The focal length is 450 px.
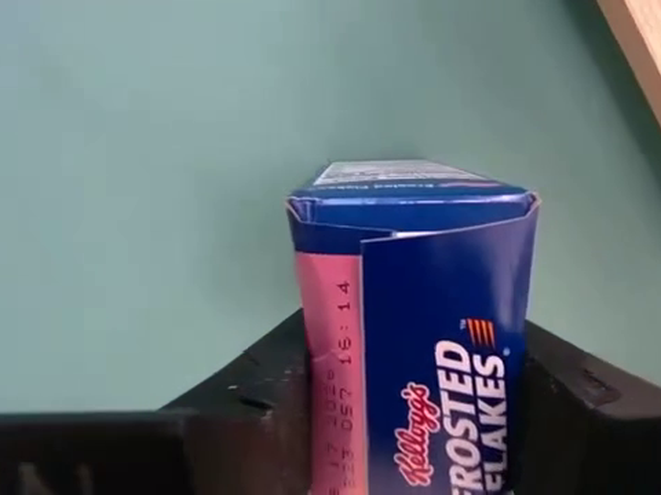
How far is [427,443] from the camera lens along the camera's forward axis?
0.234 ft

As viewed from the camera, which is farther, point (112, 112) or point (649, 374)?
point (649, 374)

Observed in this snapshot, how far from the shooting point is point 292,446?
2.73 inches

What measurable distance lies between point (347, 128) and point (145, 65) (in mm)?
87

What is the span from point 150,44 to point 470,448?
191 mm

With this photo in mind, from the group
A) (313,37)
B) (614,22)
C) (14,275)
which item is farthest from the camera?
(14,275)

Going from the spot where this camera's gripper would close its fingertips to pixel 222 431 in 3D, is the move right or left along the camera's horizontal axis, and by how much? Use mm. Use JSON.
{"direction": "left", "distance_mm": 30}

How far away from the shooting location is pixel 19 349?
22.0cm

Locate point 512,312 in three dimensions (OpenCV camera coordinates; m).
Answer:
(0.029, 0.010, 0.068)

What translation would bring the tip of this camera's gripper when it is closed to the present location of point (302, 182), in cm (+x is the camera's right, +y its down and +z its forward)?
(-3.2, -4.8, 9.4)

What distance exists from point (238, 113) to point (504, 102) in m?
0.117

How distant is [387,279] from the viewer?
0.067m

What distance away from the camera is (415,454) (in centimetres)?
7.2

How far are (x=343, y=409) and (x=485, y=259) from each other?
0.034 m

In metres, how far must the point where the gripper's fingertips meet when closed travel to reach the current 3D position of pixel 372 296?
0.043

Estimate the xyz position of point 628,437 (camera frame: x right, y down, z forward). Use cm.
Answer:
(3.4, 2.2, 4.8)

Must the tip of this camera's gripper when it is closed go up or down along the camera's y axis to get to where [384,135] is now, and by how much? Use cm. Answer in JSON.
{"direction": "up", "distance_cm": 6.8}

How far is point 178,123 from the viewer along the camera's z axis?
196 millimetres

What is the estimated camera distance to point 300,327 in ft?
0.286

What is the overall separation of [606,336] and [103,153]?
0.257 m

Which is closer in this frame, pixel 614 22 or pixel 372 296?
pixel 372 296

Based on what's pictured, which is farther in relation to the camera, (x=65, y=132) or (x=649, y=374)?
(x=649, y=374)

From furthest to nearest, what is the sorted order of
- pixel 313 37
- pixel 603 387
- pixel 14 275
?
1. pixel 14 275
2. pixel 313 37
3. pixel 603 387

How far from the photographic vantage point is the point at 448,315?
0.067 meters

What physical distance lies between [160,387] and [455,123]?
18.8cm

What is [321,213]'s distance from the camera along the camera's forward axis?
0.220 feet

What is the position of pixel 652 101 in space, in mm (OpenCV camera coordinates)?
(119, -54, 155)
